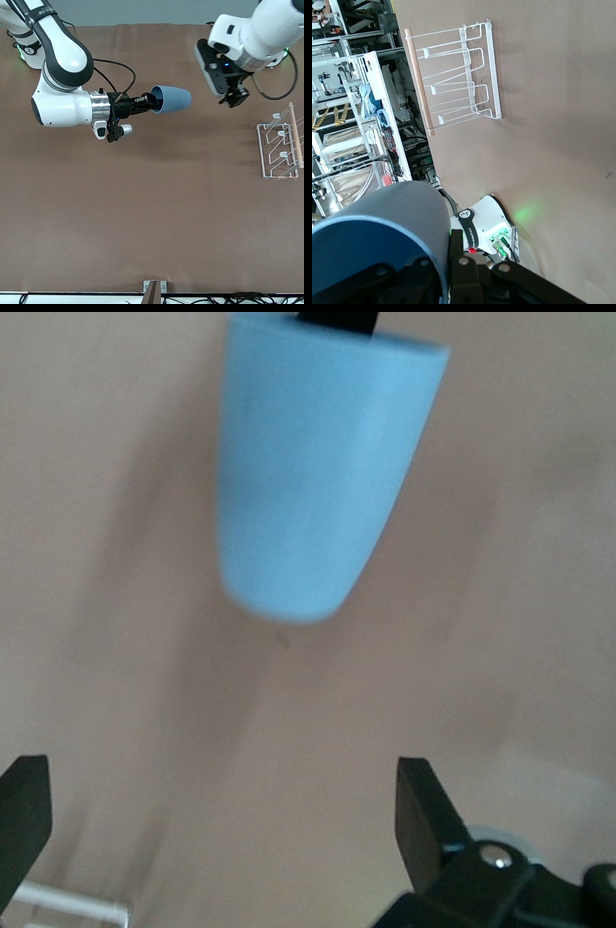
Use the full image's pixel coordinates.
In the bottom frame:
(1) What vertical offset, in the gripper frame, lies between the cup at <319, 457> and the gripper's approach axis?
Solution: 0.10 m up
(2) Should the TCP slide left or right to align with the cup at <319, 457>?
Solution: right
